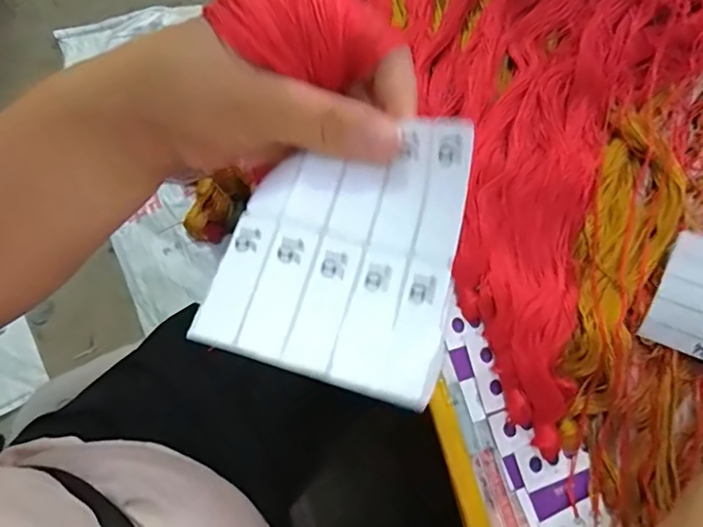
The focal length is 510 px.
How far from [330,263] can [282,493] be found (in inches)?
15.52

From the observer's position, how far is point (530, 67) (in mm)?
410

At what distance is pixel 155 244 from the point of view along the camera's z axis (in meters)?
1.01

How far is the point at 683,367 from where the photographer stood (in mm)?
362

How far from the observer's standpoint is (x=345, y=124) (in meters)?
0.19

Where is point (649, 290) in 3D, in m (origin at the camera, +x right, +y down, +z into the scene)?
(0.214, 0.019, 0.368)

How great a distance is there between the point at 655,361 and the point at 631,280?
59mm

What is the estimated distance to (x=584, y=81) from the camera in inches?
15.37

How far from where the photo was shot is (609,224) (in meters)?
0.38

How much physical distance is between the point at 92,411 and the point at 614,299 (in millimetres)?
454

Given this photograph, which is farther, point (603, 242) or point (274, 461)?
point (274, 461)

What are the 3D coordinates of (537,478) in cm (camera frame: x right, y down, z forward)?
(13.3, 15.5, 36.7)

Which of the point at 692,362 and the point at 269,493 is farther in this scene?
the point at 269,493

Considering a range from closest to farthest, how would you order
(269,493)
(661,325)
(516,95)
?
(661,325) < (516,95) < (269,493)

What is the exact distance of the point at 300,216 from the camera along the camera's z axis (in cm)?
19.6

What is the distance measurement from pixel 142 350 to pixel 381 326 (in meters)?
0.40

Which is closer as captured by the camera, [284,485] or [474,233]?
[474,233]

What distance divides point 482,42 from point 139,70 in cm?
29.6

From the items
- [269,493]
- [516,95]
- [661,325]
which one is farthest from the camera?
[269,493]

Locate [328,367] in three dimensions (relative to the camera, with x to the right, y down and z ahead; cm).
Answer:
(-0.8, 3.7, 18.1)

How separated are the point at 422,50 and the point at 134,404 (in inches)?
15.92

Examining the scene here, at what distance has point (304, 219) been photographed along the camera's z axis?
0.643 feet

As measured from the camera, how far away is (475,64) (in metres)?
0.41
